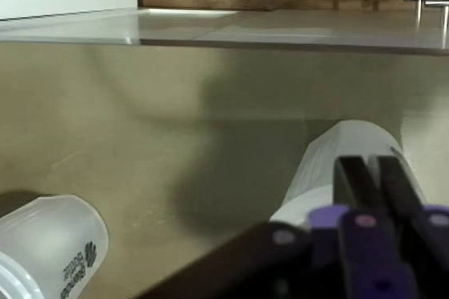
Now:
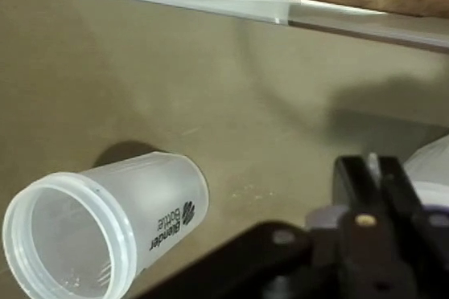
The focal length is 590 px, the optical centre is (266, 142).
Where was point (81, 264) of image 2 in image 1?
out of view
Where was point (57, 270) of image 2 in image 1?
out of view
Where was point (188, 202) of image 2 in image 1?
[89, 243]
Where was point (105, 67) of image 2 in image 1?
out of view
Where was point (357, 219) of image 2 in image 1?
on the gripper
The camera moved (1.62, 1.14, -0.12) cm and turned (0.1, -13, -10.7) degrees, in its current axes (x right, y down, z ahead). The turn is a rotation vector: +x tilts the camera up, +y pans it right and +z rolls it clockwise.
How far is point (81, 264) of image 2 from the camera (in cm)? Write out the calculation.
Match in image 1: out of view, so can't triangulate
Depth by eye ≈ 40.5 cm
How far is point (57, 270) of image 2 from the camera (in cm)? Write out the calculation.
Match in image 1: out of view, so can't triangulate
Depth by eye ≈ 39.0 cm
